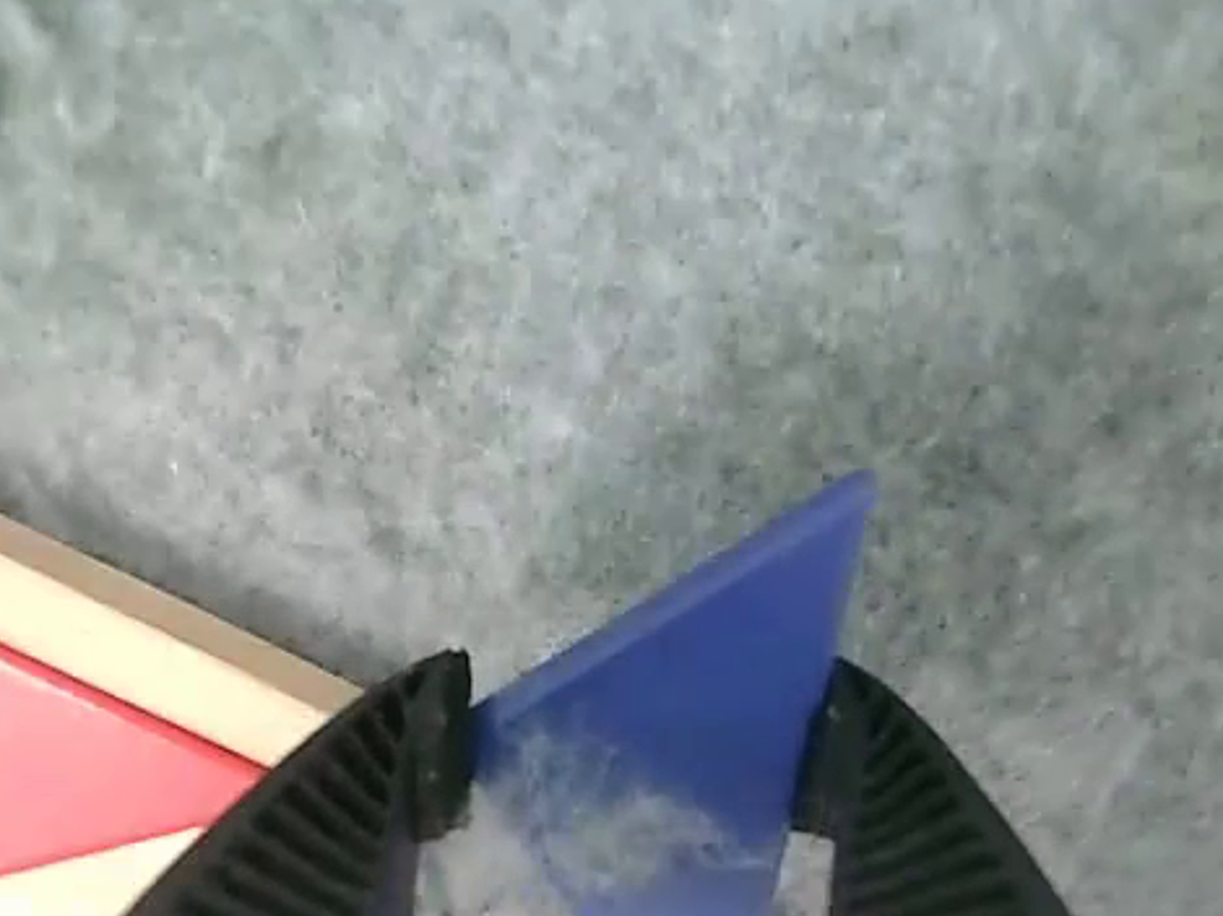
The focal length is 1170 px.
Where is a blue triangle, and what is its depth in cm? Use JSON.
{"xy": [703, 685], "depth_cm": 12.1}
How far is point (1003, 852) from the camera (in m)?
0.098
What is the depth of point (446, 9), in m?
0.121
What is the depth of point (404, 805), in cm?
10.6
